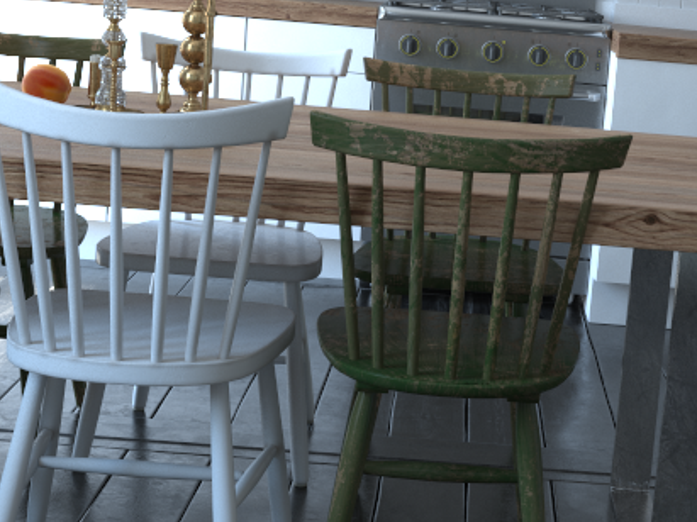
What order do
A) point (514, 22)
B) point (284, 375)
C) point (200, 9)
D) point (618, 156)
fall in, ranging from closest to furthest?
point (618, 156) < point (200, 9) < point (284, 375) < point (514, 22)

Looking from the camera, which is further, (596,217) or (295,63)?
(295,63)

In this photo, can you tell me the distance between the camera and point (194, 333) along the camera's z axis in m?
2.22

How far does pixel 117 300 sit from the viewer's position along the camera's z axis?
2180 millimetres

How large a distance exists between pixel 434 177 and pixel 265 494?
35.4 inches

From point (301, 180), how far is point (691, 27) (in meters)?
3.00

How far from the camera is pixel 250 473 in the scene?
2.46 meters

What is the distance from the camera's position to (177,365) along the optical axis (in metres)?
2.23

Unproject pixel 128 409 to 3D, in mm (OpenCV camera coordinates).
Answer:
(-485, 327, 3429)

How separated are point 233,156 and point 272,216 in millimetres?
230

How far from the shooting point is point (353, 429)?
90.9 inches

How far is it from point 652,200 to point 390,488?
3.35 feet

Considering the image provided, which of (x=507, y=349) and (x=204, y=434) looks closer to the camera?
(x=507, y=349)

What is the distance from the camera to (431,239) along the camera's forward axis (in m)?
3.27

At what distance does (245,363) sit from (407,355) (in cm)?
25

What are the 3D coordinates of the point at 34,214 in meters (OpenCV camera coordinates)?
(-0.44, -0.07, 2.17)

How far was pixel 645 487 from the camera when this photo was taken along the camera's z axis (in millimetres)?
3031

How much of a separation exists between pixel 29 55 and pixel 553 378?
1581 mm

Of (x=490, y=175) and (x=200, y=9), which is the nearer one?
(x=490, y=175)

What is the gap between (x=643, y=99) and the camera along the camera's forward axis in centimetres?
425

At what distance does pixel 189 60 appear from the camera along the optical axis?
9.10ft

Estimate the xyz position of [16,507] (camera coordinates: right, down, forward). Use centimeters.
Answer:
(-49, 37, 233)

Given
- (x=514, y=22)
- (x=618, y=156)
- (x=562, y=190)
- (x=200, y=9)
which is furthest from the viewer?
(x=514, y=22)
